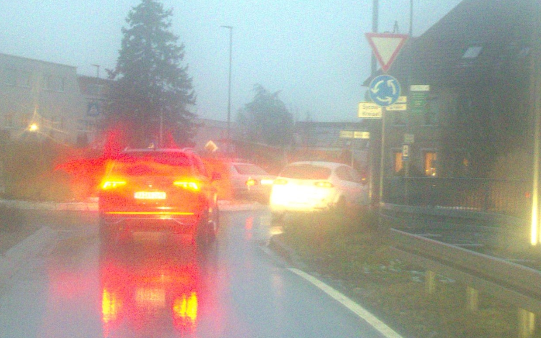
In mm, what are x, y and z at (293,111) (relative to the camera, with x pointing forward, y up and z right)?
(27766, 1062, 424)

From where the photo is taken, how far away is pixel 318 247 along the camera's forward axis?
74.6ft

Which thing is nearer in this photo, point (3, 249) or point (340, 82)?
point (3, 249)

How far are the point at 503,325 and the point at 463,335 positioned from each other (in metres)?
1.03

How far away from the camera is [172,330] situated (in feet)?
79.9

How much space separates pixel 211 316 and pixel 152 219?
1.84 metres

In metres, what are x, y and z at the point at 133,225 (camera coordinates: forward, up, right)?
(24.35, -0.91, -2.23)

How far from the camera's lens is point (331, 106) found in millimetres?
27798

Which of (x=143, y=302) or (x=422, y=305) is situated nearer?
(x=422, y=305)

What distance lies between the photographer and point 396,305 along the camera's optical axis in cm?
1575

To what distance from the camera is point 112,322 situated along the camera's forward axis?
24.2 m

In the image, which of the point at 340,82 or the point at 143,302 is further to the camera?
the point at 340,82

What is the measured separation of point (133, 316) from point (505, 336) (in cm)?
1195

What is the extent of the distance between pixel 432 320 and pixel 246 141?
63.0 meters

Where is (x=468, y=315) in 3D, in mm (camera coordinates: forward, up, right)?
(14439, -1409, 1914)

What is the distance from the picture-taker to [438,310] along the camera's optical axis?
15.4 m

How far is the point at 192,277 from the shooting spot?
24343 mm

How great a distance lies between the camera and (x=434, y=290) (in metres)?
16.7

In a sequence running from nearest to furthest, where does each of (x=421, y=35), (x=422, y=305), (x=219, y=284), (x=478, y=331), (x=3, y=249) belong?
1. (x=478, y=331)
2. (x=422, y=305)
3. (x=3, y=249)
4. (x=219, y=284)
5. (x=421, y=35)

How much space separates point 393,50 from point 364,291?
36.5 feet

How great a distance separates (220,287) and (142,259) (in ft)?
4.43

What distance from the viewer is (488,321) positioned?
545 inches

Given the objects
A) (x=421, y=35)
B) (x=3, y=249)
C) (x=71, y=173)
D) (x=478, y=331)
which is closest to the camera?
(x=478, y=331)
